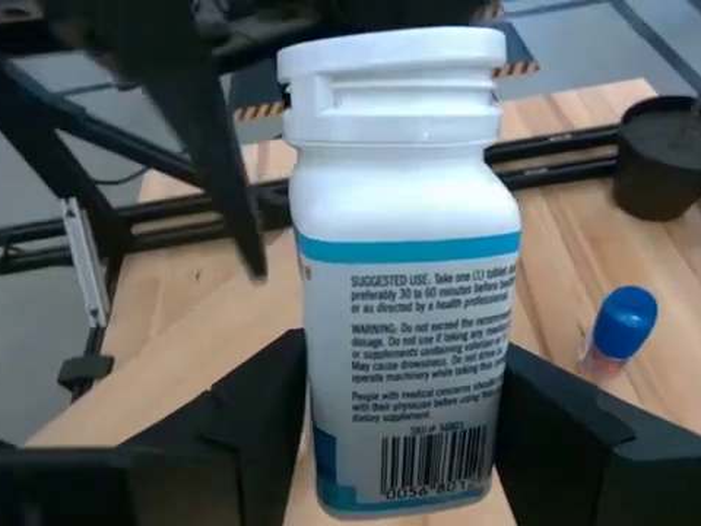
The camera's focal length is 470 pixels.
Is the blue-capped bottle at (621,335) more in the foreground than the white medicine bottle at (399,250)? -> No.
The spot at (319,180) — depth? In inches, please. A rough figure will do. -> Close to 3 in.
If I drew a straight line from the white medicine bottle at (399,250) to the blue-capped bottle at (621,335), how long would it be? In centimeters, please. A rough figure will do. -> It's about 37 cm.
